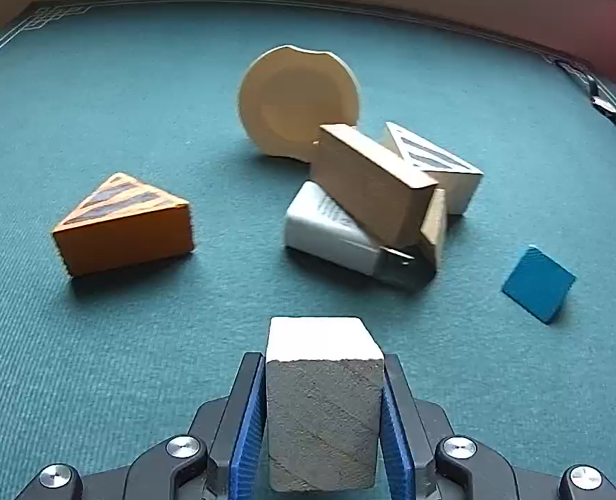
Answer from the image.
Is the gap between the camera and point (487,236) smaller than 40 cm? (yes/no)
yes
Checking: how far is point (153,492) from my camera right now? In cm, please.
The camera is 6.3 cm from point (153,492).
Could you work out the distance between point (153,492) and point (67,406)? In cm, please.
Somewhere around 9.6 cm.
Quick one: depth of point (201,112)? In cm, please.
Looks like 26.3 cm.
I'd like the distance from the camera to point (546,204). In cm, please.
It's about 24.4 cm away.
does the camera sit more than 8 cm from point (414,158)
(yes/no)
yes
